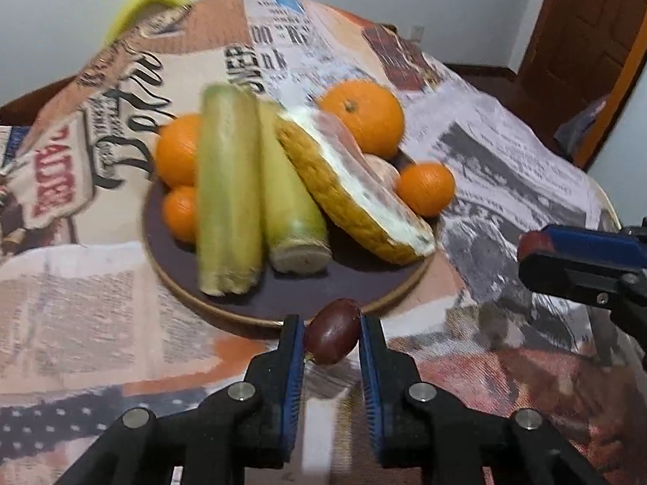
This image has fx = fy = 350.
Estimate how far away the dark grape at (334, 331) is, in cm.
12.1
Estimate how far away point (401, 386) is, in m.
0.082
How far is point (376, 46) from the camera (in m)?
0.493
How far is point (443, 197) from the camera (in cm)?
20.8
